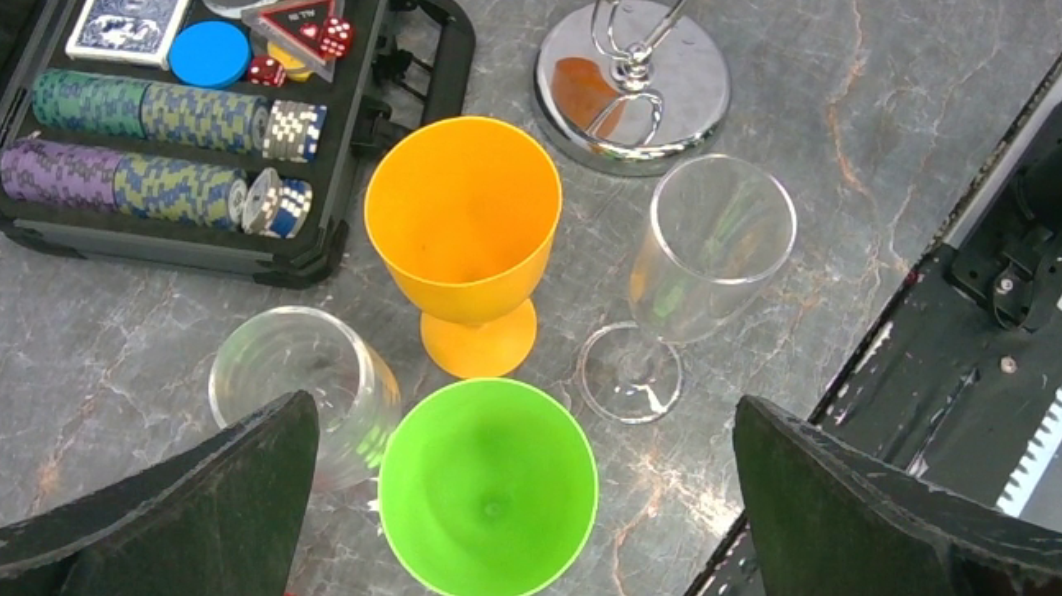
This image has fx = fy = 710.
grip width for the blue disc (centimeters): 5.1
camera range to the blue disc (centimeters): 45.1
